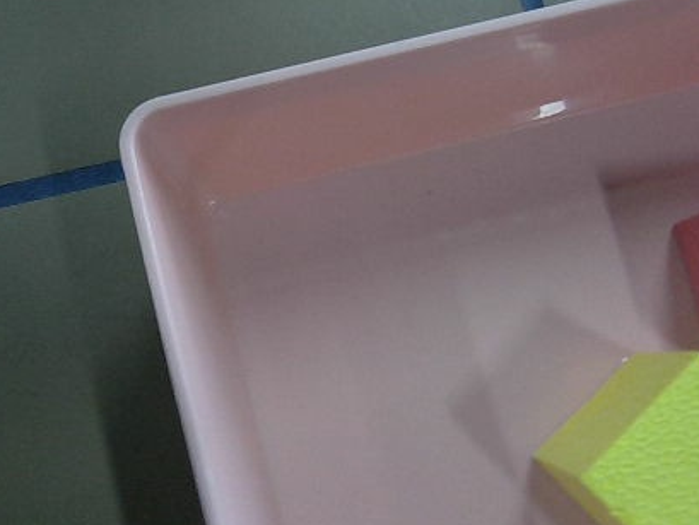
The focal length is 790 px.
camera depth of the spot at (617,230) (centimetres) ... 35
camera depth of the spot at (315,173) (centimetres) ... 34
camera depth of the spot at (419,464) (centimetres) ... 33
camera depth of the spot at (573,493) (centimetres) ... 31
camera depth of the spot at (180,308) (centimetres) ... 24
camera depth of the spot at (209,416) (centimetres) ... 24
